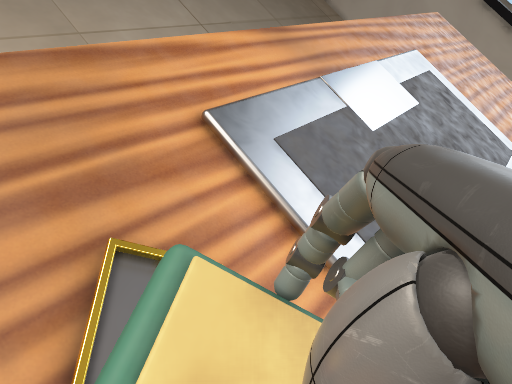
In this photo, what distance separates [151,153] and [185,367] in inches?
12.93

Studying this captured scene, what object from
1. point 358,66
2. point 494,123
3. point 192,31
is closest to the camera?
point 358,66

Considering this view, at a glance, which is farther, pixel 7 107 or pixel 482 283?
pixel 7 107

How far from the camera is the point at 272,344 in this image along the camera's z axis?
7.30 inches

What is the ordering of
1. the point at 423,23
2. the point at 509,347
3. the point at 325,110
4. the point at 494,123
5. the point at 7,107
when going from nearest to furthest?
the point at 509,347 < the point at 7,107 < the point at 325,110 < the point at 494,123 < the point at 423,23

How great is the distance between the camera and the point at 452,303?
7.7 centimetres

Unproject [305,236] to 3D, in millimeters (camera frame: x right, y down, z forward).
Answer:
(25, 23, 202)

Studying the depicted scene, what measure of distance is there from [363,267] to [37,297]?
10.44 inches

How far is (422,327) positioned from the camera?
0.259 ft

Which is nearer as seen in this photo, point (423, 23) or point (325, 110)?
point (325, 110)

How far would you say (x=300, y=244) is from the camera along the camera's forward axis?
20.4 cm

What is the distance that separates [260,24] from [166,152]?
223.5 centimetres

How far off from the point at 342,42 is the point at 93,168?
718 millimetres

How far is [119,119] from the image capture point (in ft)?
1.507

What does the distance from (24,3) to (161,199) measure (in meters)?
1.587

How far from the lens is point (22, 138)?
15.17 inches

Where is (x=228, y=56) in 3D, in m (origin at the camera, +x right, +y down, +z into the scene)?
(-0.045, -0.222, 0.652)

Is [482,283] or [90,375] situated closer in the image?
[482,283]

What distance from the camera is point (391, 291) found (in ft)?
0.279

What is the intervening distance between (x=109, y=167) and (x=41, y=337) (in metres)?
0.178

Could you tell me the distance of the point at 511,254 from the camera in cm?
7.0

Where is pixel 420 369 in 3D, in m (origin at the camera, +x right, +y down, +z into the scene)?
(0.033, 0.035, 0.079)

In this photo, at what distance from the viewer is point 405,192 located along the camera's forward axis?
0.108 m
